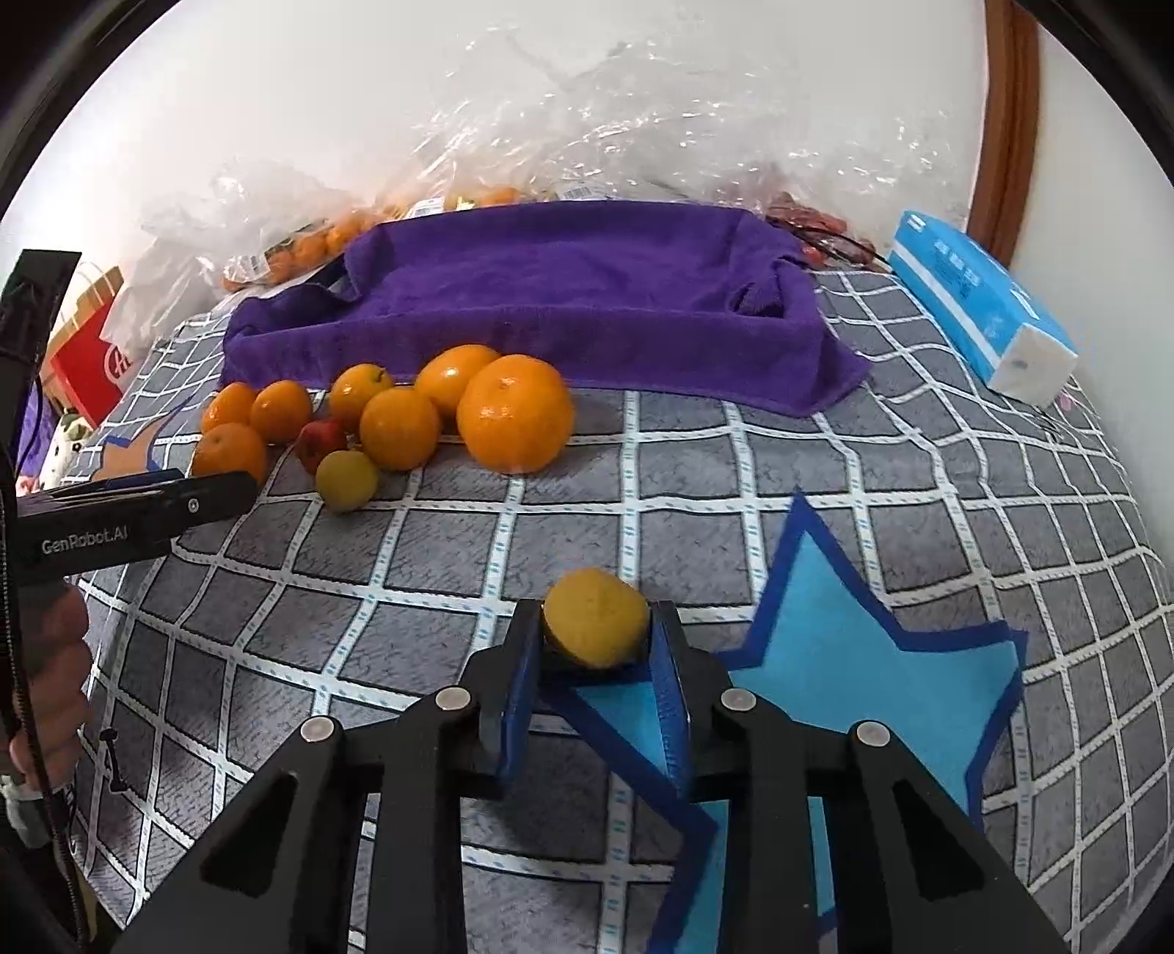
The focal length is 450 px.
<question>If the hand sits mid-frame, which side of it, right or left, has less room to spare because of the blue tissue box at x=931, y=246?</question>
<answer>right</answer>
<question>If the robot turned its wrist camera as little as possible so that the blue star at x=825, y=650 just slipped out of view, would it turn right or left?</question>
<answer>left</answer>
<question>If this photo were cut into a left photo and a right photo, which one, left or right, would the blue star mostly fit into?</question>
<answer>right</answer>
<question>Scanning the image left to right, which of the yellowish fruit at x=596, y=617 or the yellow fruit at x=360, y=382 would the arm reach last?</question>
<answer>the yellowish fruit</answer>
<question>Suppose the yellowish fruit at x=596, y=617 and the yellow fruit at x=360, y=382 swapped positions. From the camera's view, which side of the yellowish fruit at x=596, y=617 would the yellow fruit at x=360, y=382 sit on, left or right?</question>
<answer>right</answer>
<question>Which of the blue star or the yellow fruit at x=360, y=382 has the larger y coordinate if y increases upward in the image?</question>
<answer>the yellow fruit</answer>
